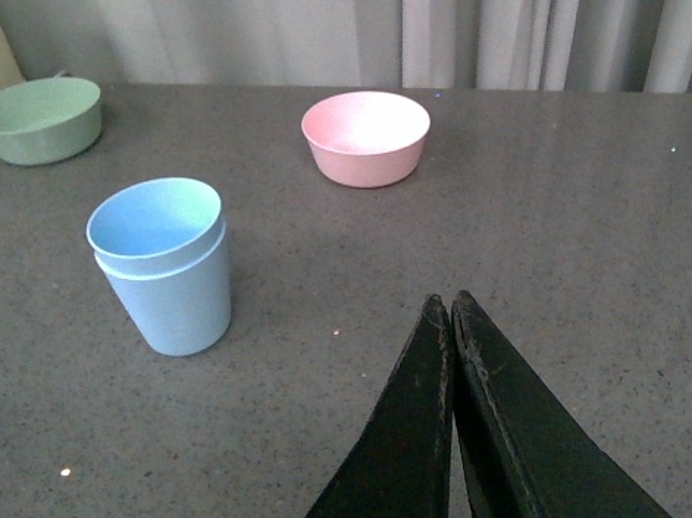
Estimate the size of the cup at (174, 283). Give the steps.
Actual size ≈ 11.3 cm
Opposite edges: (142, 184), (197, 351)
Size in the image = √((197 − 142)² + (351 − 184)²) = 176 px
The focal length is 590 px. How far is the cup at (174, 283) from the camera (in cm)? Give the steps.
Depth = focal length × actual size ÷ size in the image = 590 × 11.3 ÷ 176 = 37.9 cm
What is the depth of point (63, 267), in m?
0.451
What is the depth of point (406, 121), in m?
0.586
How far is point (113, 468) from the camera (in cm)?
31.6
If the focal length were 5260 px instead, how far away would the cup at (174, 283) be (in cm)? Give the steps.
Depth = focal length × actual size ÷ size in the image = 5260 × 11.3 ÷ 176 = 337.7 cm
